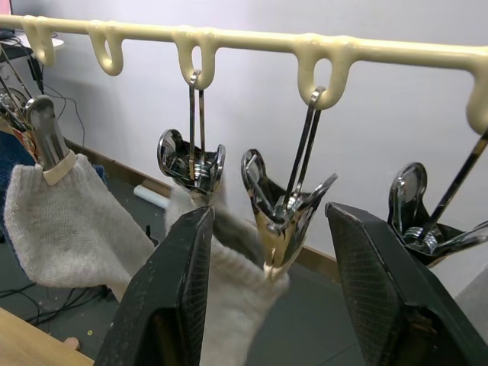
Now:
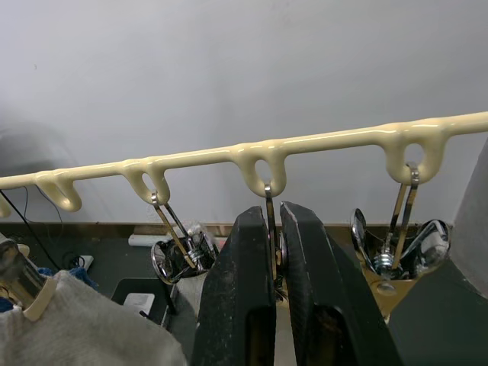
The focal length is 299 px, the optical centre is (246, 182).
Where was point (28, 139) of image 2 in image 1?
[82, 57]
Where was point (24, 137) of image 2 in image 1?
[79, 53]
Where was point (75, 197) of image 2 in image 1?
moved
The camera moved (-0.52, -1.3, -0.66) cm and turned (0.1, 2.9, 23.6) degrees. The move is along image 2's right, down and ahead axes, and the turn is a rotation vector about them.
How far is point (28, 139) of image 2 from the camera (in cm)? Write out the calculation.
Match in image 1: (82, 57)
Lens distortion: too large to triangulate
Depth by eye ≈ 91.4 cm
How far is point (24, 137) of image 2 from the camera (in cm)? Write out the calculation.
Match in image 1: (79, 53)
Lens distortion: too large to triangulate
Depth by eye ≈ 91.0 cm
